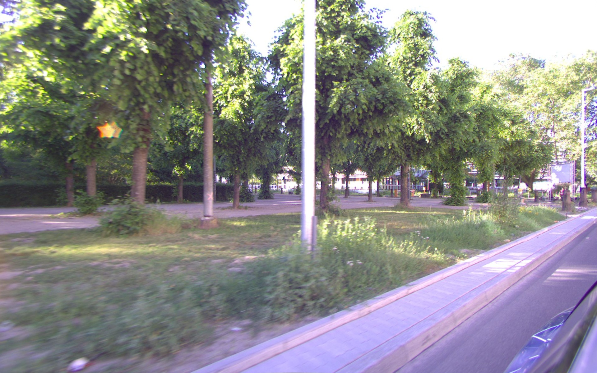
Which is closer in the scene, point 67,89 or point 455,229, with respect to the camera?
point 67,89

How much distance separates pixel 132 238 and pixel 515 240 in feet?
28.9

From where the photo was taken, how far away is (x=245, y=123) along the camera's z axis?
16.2m

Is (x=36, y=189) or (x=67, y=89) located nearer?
(x=67, y=89)

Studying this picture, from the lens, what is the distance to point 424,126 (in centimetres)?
1426

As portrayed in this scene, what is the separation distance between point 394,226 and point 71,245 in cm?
846

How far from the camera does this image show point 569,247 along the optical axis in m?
7.33

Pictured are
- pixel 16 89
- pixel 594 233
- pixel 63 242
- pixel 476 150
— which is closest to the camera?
pixel 63 242

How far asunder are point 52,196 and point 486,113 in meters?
30.0

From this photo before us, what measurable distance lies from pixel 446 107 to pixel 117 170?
24767mm

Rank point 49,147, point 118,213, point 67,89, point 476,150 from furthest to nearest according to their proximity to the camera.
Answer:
point 476,150, point 49,147, point 118,213, point 67,89

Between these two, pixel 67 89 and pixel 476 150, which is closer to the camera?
pixel 67 89

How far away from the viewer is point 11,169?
70.0ft

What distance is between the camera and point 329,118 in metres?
11.5

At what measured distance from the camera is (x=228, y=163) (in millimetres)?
17115

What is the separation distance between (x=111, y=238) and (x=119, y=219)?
0.55m

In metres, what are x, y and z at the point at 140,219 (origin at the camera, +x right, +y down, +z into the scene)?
(-3.90, 0.89, 7.82)

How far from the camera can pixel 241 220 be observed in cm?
1109

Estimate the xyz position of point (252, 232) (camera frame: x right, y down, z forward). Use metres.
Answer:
(-1.15, 1.29, 8.40)

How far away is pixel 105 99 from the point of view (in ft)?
30.2

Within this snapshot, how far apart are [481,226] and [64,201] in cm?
2116

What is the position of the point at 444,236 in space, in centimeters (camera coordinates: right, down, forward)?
(336, 114, 692)

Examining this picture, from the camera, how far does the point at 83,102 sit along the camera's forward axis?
8476 millimetres
